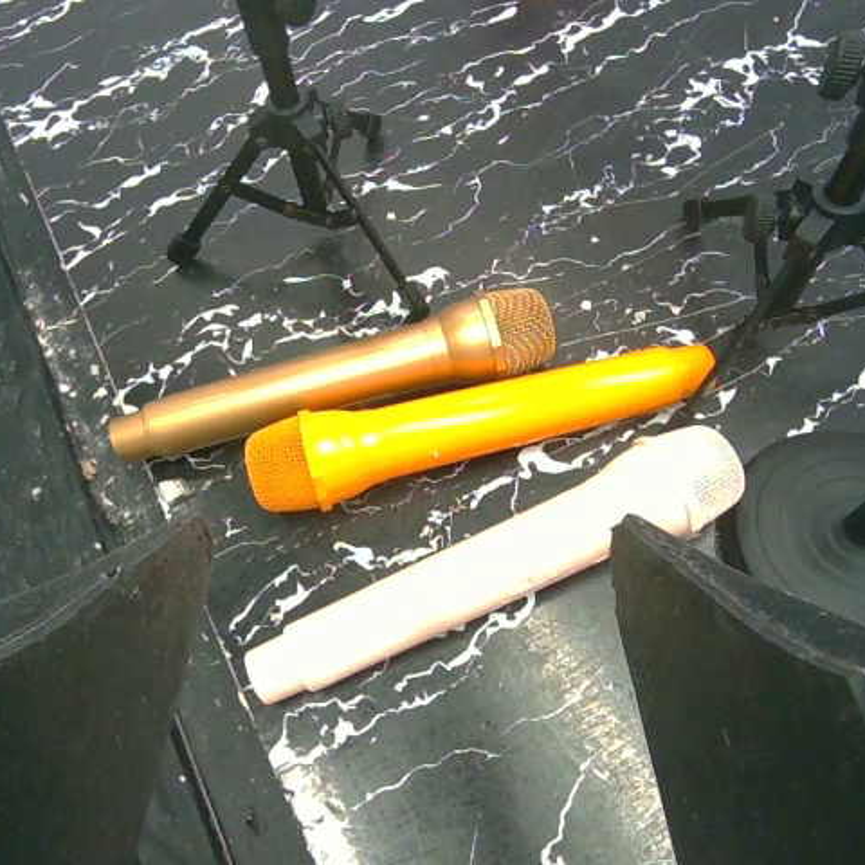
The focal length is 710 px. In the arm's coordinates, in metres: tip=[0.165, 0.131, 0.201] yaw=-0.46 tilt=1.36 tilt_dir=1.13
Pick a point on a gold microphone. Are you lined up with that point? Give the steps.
Gold microphone: pixel (341, 370)
Spot straight below the gripper: (450, 685)
Offset right in the picture: about -0.050 m
Offset up in the picture: about 0.148 m
Picture right, in the arm's axes = (cos(yaw), sin(yaw)) = (cos(-0.46), sin(-0.46)) = (0.896, -0.444)
Picture up, in the arm's axes = (-sin(yaw), cos(yaw)) = (0.444, 0.896)
Move = offset right * picture right + offset up * picture up = -0.050 * (0.896, -0.444) + 0.148 * (0.444, 0.896) = (0.021, 0.155) m
New position = tip + move = (0.165, 0.131) + (0.021, 0.155) = (0.186, 0.286) m
Length of the move = sqrt(0.021^2 + 0.155^2) = 0.156 m
Lined up (within 0.02 m)? 0.156 >= 0.02, so no
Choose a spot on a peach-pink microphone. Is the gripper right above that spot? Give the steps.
Peach-pink microphone: pixel (503, 561)
Spot straight below the gripper: (450, 685)
Offset right in the picture: about 0.025 m
Offset up in the picture: about 0.046 m
Picture right, in the arm's axes = (cos(yaw), sin(yaw)) = (cos(-0.46), sin(-0.46)) = (0.896, -0.444)
Picture up, in the arm's axes = (-sin(yaw), cos(yaw)) = (0.444, 0.896)
Move = offset right * picture right + offset up * picture up = 0.025 * (0.896, -0.444) + 0.046 * (0.444, 0.896) = (0.043, 0.030) m
New position = tip + move = (0.165, 0.131) + (0.043, 0.030) = (0.208, 0.161) m
Length of the move = sqrt(0.043^2 + 0.030^2) = 0.052 m
Lined up (within 0.02 m)? 0.052 >= 0.02, so no
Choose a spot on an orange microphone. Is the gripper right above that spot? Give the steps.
Orange microphone: pixel (467, 424)
Spot straight below the gripper: (450, 685)
Offset right in the picture: about 0.013 m
Offset up in the picture: about 0.114 m
Picture right, in the arm's axes = (cos(yaw), sin(yaw)) = (cos(-0.46), sin(-0.46)) = (0.896, -0.444)
Picture up, in the arm's axes = (-sin(yaw), cos(yaw)) = (0.444, 0.896)
Move = offset right * picture right + offset up * picture up = 0.013 * (0.896, -0.444) + 0.114 * (0.444, 0.896) = (0.062, 0.096) m
New position = tip + move = (0.165, 0.131) + (0.062, 0.096) = (0.227, 0.227) m
Length of the move = sqrt(0.062^2 + 0.096^2) = 0.114 m
Lined up (within 0.02 m)? 0.114 >= 0.02, so no
